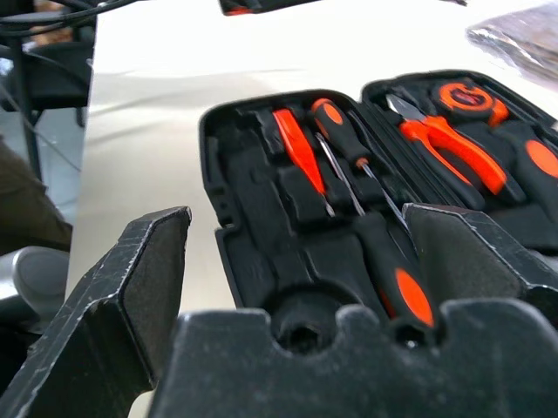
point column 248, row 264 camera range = 0.202m.
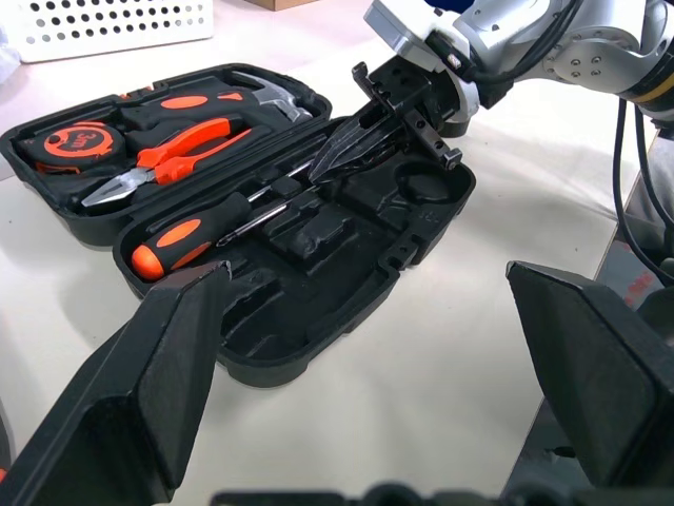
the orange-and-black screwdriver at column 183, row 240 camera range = 0.241m.
